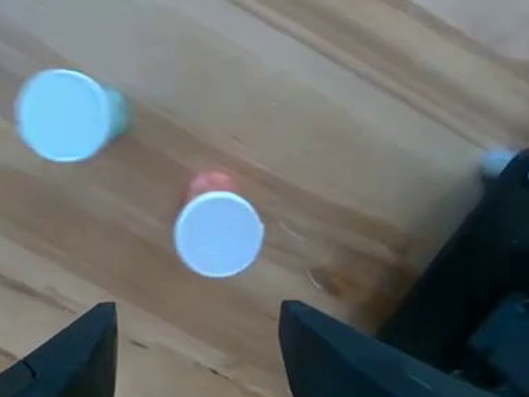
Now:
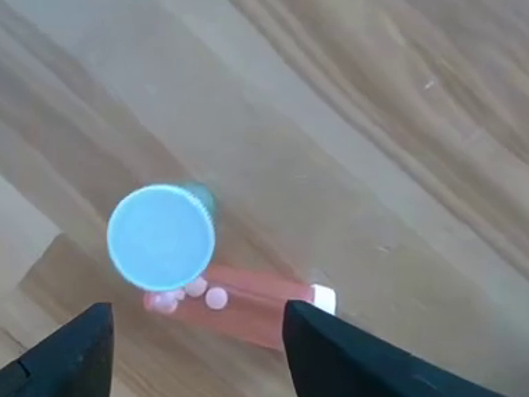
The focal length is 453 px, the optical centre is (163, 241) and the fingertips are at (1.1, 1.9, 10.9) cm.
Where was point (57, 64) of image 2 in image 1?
out of view
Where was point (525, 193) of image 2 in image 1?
[381, 24]
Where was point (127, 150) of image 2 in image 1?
[35, 68]
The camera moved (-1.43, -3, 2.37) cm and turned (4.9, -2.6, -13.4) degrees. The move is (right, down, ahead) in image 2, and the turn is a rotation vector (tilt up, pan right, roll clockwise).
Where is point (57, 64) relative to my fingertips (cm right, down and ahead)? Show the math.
In image 1: out of view, so can't triangulate
Depth ≈ 16.9 cm
Right of the camera = (x - centre x) * depth / focal length = (57 - 163) * 16.9 / 453 = -4.0 cm
Down from the camera = (y - centre y) * depth / focal length = (64 - 241) * 16.9 / 453 = -6.6 cm
Offset = (right, down, depth) - fingertips = (-4.0, -6.6, 16.9) - (1.1, 1.9, 10.9) = (-5.1, -8.5, 6.0) cm
Would closing now pinch that exact spot? no
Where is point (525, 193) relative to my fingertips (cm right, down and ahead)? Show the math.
In image 1: (381, 24)
Lens distortion: small
Without the rotation = (381, 24) rotated by (-4.9, 2.6, 13.4) degrees = (439, 122)
Disparity in x = 439 - 525 = -86 px
Pixels from centre = 439 - 163 = 276 px
Depth = (focal length * move right - pixels from centre * move ahead) / disparity = (453 * (-1.43) - 276 * 2.37) / (-86) = (-647.79 - 654.12) / (-86) = -1301.91 / (-86) = 15.1 cm
Right of the camera ≈ 12.3 cm
Down from the camera ≈ -1.6 cm
Offset = (right, down, depth) - fingertips = (12.3, -1.6, 15.1) - (1.1, 1.9, 10.9) = (11.2, -3.5, 4.2) cm
Would closing now pinch that exact spot? no
